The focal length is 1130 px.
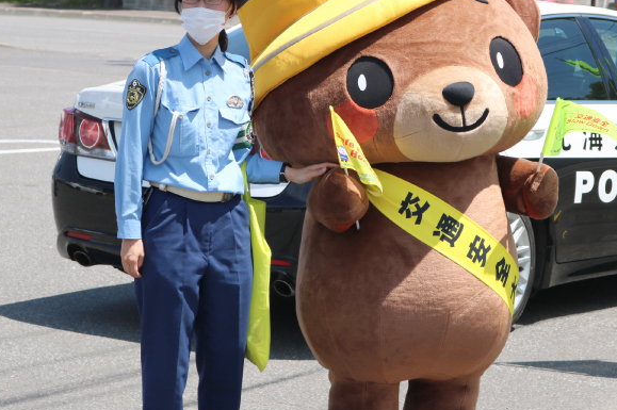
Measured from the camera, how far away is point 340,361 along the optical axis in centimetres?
381

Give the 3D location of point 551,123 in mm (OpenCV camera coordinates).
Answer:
(889, -300, 4123)

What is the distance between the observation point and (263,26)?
13.0ft

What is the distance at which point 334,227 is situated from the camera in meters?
3.68

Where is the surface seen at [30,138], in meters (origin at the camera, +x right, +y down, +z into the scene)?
(-2.99, -0.71, 12.16)

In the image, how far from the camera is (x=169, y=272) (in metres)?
3.69

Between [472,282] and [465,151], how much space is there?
17.2 inches

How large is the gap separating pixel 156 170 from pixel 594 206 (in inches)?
122

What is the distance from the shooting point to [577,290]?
707 centimetres

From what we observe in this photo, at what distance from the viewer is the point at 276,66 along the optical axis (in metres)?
3.80

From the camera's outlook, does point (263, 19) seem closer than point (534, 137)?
Yes

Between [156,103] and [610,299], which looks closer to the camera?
[156,103]

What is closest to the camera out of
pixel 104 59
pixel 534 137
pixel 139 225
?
pixel 139 225

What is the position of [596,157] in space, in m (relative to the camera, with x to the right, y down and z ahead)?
(1.54, -0.26, 6.05)

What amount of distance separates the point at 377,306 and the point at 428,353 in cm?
23

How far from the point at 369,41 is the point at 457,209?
0.64 m

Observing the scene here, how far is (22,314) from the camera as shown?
6225 millimetres

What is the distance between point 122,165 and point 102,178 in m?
2.25

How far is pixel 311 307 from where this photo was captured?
383 cm

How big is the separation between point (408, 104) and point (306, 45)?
0.39 m

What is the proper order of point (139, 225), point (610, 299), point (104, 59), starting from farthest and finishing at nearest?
1. point (104, 59)
2. point (610, 299)
3. point (139, 225)

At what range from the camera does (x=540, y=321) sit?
629 centimetres

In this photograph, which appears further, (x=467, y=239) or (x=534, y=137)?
(x=534, y=137)
